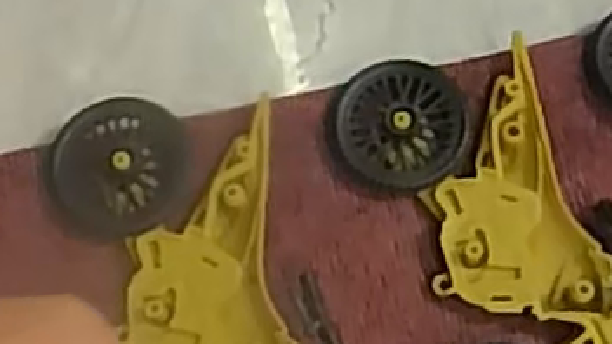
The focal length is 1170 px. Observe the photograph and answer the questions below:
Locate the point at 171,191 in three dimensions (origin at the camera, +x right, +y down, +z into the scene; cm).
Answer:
(-3.6, 0.5, 31.1)

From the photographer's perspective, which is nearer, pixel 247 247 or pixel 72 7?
pixel 247 247

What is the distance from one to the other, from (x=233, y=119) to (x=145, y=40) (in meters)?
0.04

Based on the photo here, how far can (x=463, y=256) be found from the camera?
12.25 inches

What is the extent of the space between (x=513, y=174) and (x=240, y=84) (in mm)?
82

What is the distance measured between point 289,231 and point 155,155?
42mm

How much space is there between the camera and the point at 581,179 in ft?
1.06

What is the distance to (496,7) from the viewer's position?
1.130 ft

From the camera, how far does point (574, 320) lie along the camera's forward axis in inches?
11.94

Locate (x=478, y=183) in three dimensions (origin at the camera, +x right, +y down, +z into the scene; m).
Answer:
(0.047, 0.003, 0.315)

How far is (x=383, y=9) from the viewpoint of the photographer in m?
0.35

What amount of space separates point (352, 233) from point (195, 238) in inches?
1.69

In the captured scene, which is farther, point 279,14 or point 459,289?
point 279,14

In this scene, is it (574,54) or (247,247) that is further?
(574,54)

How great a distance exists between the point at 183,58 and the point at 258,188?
52mm

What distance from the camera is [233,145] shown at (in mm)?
315

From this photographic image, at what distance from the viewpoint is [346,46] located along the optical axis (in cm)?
34.2

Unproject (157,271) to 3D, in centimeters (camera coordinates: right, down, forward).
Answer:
(-3.9, 2.6, 30.4)

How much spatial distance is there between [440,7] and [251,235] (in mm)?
94

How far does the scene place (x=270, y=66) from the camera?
336 millimetres

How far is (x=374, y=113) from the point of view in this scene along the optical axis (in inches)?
12.62
